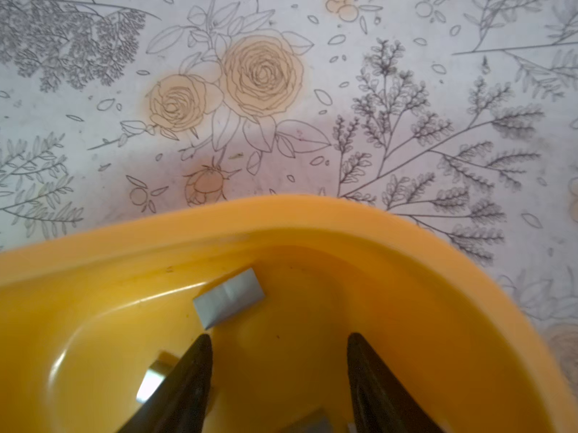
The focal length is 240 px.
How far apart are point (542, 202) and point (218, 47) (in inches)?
6.46

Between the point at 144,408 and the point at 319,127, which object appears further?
the point at 319,127

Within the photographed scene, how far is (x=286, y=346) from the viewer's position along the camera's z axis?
0.333 feet

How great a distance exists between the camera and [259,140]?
0.111 metres

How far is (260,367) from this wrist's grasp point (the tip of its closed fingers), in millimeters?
13

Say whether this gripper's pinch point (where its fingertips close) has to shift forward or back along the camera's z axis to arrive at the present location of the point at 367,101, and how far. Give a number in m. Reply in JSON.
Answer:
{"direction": "forward", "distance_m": 0.019}

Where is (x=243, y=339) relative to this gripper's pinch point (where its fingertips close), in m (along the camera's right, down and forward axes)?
(-0.014, -0.001, 0.005)

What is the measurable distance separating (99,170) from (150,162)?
0.077 ft

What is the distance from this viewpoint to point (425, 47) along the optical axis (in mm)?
117

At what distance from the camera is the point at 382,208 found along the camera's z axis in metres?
0.111

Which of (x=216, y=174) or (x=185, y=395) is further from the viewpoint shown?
(x=216, y=174)

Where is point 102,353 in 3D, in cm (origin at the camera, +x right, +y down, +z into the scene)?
(-7.7, 5.3, 9.9)

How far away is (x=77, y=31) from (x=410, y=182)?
172mm

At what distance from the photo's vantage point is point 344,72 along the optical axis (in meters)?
0.115

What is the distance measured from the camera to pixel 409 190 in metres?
0.112

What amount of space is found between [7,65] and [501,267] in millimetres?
244

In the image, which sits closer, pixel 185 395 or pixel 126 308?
pixel 185 395

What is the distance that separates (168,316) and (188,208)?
1.70 inches

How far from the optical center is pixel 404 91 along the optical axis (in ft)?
0.378

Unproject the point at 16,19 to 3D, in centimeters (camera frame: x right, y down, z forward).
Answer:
(-13.3, -9.0, 11.0)

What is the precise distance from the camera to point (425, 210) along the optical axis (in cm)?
11.2

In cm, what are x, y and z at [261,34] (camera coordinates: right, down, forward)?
(-1.3, -8.2, 11.5)

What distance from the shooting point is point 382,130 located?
0.114 meters

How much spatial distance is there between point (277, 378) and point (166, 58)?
14.4cm

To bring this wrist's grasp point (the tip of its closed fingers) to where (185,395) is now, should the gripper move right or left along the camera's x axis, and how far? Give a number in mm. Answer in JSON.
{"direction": "left", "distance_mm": 25}
